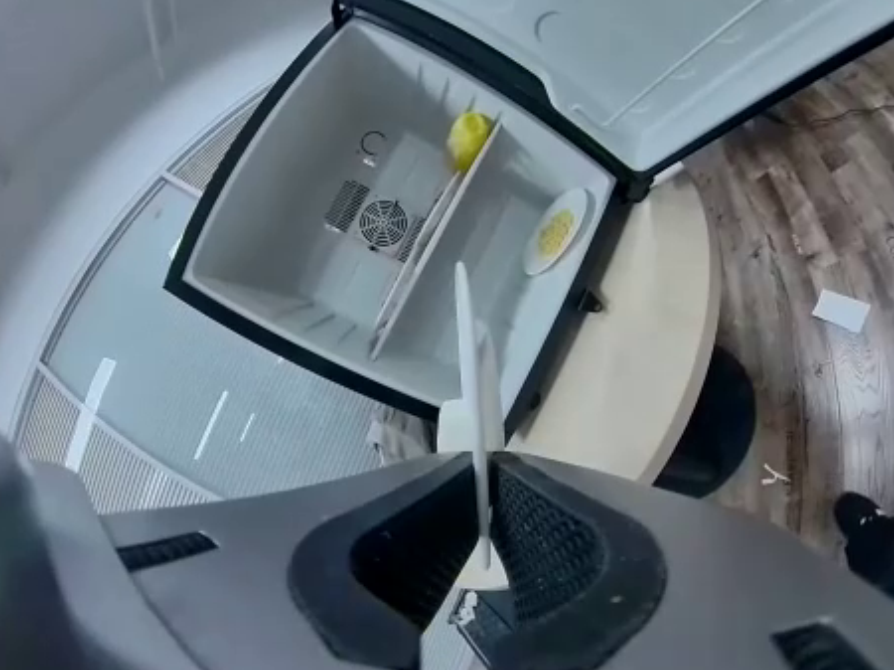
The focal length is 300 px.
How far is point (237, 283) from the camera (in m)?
0.324
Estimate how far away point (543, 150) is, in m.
0.393
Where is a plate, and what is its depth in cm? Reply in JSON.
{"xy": [559, 221], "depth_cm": 44.8}
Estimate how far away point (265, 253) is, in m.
0.394
